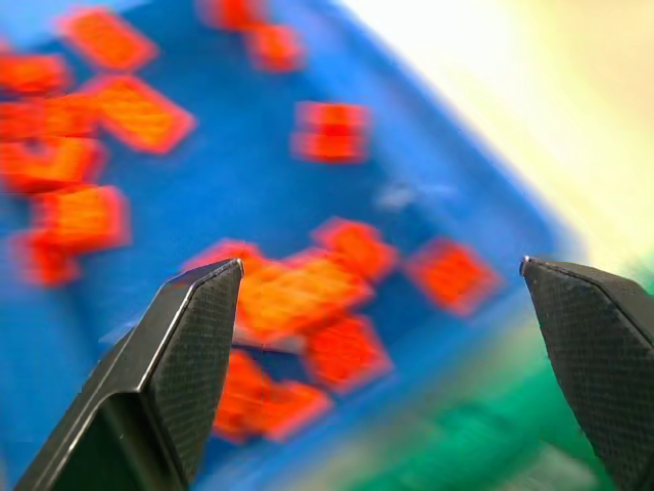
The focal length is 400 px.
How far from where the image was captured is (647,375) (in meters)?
0.062

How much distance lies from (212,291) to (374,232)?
0.141 m

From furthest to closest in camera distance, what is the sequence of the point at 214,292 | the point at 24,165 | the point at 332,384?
1. the point at 24,165
2. the point at 332,384
3. the point at 214,292

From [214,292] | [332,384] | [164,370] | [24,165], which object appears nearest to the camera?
[164,370]

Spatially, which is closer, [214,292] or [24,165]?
[214,292]

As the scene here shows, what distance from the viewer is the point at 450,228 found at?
8.24 inches

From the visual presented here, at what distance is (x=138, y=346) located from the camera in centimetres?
6.4

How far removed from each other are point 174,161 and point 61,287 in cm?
9.2

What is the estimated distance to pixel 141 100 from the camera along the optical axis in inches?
10.14

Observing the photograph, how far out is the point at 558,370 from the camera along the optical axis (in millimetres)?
88

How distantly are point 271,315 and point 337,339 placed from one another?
33 millimetres

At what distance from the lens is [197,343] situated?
0.241 ft

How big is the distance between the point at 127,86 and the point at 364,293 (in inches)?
8.09

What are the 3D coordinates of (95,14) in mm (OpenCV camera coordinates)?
(-160, -163, 281)

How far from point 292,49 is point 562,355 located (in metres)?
0.245

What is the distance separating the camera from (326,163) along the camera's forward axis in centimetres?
23.4

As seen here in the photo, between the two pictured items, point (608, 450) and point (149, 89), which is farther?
point (149, 89)

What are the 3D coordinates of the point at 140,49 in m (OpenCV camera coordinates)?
(-0.124, -0.134, 0.274)

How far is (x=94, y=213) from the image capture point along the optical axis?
218 millimetres

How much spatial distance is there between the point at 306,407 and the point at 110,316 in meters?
0.109

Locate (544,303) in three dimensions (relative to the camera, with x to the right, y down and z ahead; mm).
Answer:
(53, 14, 95)

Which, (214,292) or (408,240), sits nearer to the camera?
(214,292)

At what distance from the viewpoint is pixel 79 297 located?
0.203 meters
